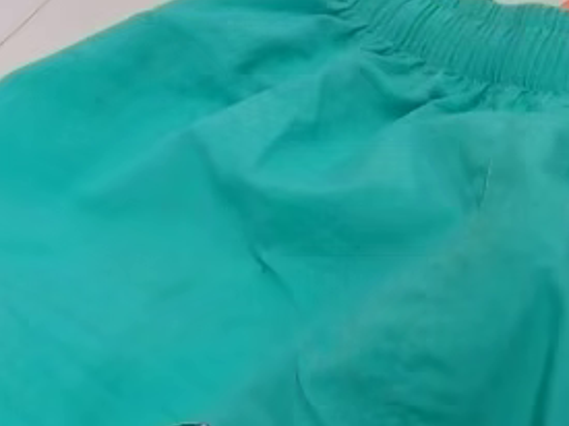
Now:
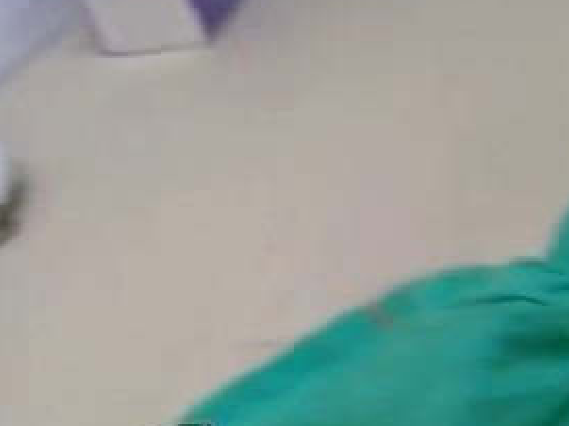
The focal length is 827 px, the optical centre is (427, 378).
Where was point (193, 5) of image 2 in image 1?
out of view
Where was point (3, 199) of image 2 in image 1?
out of view
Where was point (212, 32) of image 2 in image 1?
out of view
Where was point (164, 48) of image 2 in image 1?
out of view
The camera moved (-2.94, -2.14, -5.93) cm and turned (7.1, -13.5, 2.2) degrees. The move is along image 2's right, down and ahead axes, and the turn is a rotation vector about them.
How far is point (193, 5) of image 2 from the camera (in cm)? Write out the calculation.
Match in image 1: out of view, so can't triangulate
Estimated depth: about 62.8 cm
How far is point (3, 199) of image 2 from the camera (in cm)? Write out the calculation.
Match in image 1: out of view, so can't triangulate
Estimated depth: about 49.1 cm
